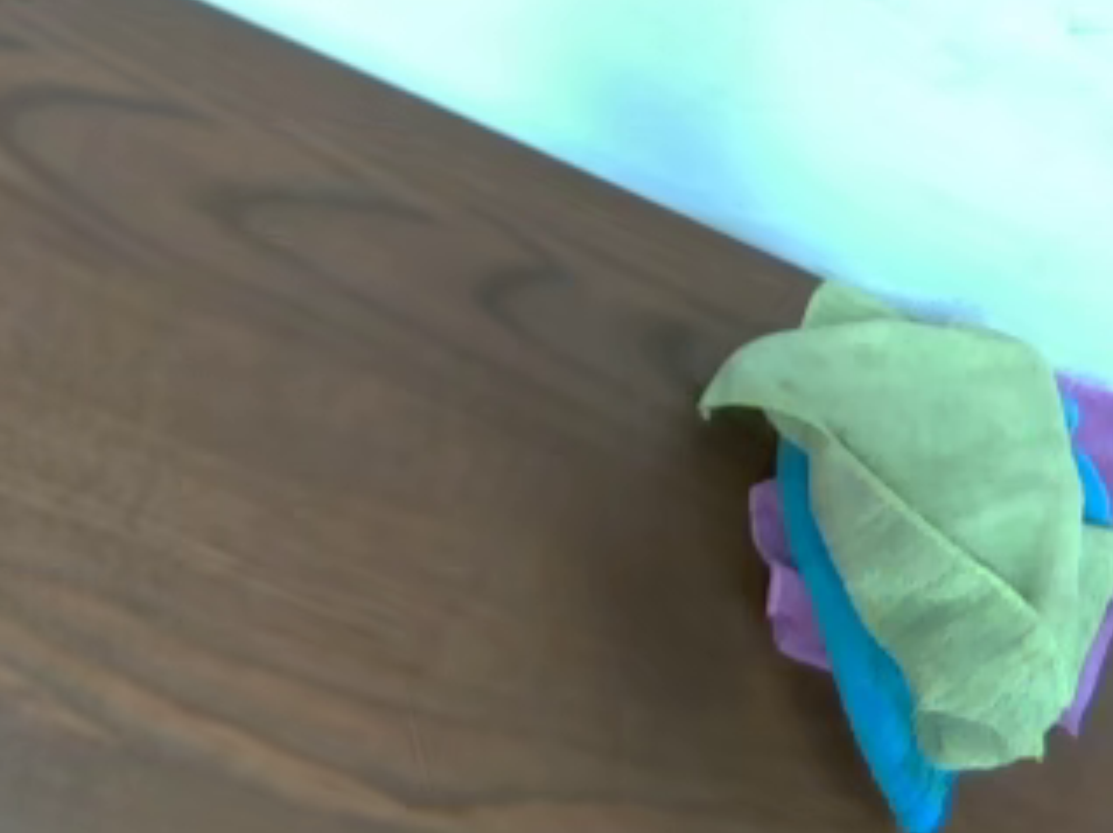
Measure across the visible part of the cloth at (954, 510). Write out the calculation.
True span: about 23.4 cm
Endpoints: (816, 295), (1071, 693)
Apparent span = sqrt((1071 - 816)^2 + (693 - 295)^2) = 473 px
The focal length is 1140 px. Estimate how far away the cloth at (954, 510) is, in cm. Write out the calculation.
Distance = focal length * true span / apparent span = 1140 * 23.4 / 473 = 56.4 cm
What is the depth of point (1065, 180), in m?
0.554
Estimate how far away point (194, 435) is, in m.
0.487
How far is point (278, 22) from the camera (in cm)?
57.6
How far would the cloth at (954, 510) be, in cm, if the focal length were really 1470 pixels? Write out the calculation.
Distance = focal length * true span / apparent span = 1470 * 23.4 / 473 = 72.7 cm
